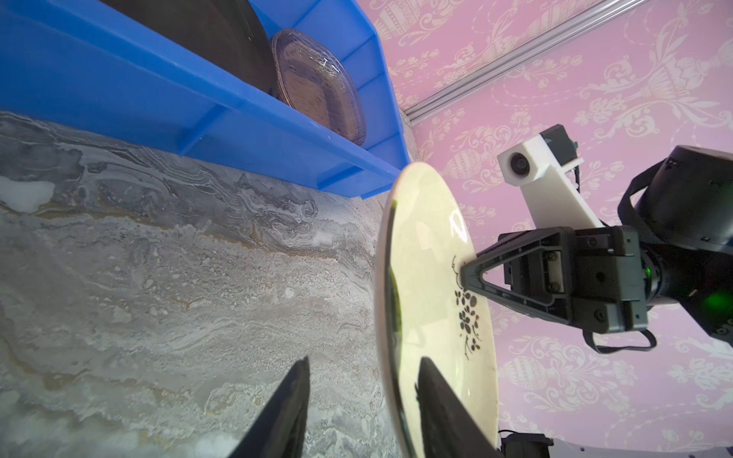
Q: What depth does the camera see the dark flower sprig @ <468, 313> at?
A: The dark flower sprig @ <468, 313> sits 20.3 cm from the camera.
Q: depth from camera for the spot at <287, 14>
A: The spot at <287, 14> appears at a camera distance of 33.7 cm.
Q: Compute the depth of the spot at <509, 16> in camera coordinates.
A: From the lens, the spot at <509, 16> is about 57.1 cm away.
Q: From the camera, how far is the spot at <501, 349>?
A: Measured from the camera, the spot at <501, 349> is 71.4 cm away.
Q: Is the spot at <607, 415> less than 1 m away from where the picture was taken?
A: yes
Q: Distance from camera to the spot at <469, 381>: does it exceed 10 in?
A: no
